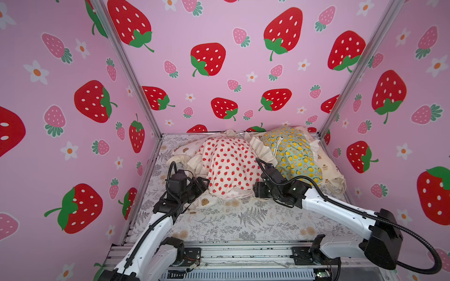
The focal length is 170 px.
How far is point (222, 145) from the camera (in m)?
0.89
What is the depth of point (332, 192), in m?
0.95
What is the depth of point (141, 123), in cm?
104.8
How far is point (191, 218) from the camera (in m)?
0.87
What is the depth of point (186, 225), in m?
0.84
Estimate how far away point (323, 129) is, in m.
1.23
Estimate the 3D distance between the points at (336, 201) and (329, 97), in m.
0.80
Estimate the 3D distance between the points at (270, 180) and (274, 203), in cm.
37.3
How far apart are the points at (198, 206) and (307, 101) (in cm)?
90.2
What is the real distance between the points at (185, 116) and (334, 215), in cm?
101.3
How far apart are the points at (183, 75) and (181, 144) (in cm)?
43.8
